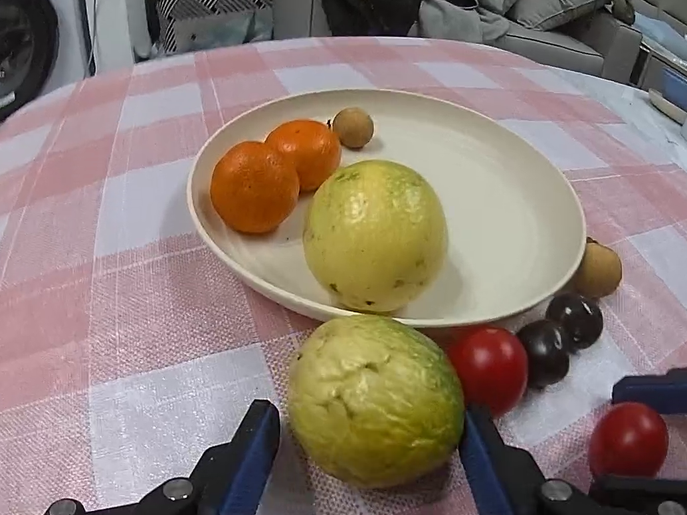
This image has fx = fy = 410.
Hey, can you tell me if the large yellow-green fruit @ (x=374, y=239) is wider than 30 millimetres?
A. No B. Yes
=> B.
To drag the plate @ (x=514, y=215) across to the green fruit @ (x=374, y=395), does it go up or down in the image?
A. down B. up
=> A.
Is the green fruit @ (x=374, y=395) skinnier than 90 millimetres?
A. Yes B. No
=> A.
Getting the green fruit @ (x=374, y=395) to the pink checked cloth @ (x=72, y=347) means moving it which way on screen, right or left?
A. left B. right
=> A.
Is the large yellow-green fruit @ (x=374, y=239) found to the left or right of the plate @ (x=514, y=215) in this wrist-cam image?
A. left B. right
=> A.
